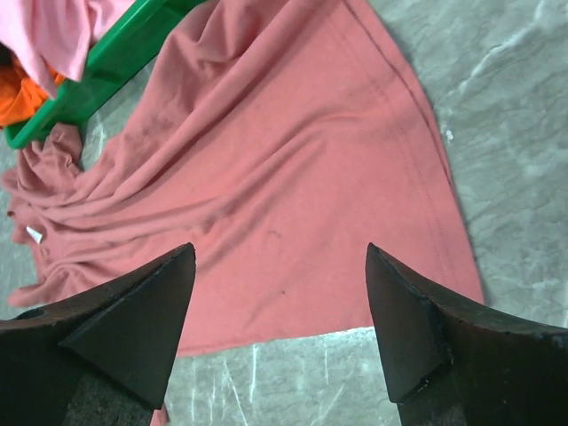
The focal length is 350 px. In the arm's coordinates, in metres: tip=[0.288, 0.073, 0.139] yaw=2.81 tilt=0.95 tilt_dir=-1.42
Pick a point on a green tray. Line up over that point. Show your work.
Green tray: pixel (135, 39)
Spot straight below the gripper: (381, 226)
Error right in the picture ≈ -0.227 m
Error up in the picture ≈ 0.170 m
Picture right, in the arm's axes = (cos(yaw), sin(yaw)) = (cos(2.81), sin(2.81)) = (-0.946, 0.326)
Picture up, in the arm's axes = (-sin(yaw), cos(yaw)) = (-0.326, -0.946)
Move = error right × picture right + error up × picture up = -0.227 × (-0.946, 0.326) + 0.170 × (-0.326, -0.946) = (0.159, -0.235) m
Target = tip + move = (0.288, 0.073) + (0.159, -0.235) = (0.447, -0.162) m
Length of the move = √(0.159² + (-0.235)²) = 0.284 m
Lined up already (within 0.02 m)? 0.284 ≥ 0.02, so no
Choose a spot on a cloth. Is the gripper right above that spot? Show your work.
Cloth: pixel (279, 146)
Spot straight below the gripper: (381, 226)
Error right in the picture ≈ -0.089 m
Error up in the picture ≈ 0.063 m
Picture right, in the arm's axes = (cos(yaw), sin(yaw)) = (cos(2.81), sin(2.81)) = (-0.946, 0.326)
Picture up, in the arm's axes = (-sin(yaw), cos(yaw)) = (-0.326, -0.946)
Move = error right × picture right + error up × picture up = -0.089 × (-0.946, 0.326) + 0.063 × (-0.326, -0.946) = (0.064, -0.089) m
Target = tip + move = (0.288, 0.073) + (0.064, -0.089) = (0.352, -0.016) m
Length of the move = √(0.064² + (-0.089)²) = 0.110 m
Lined up (within 0.02 m)? 0.110 ≥ 0.02, so no
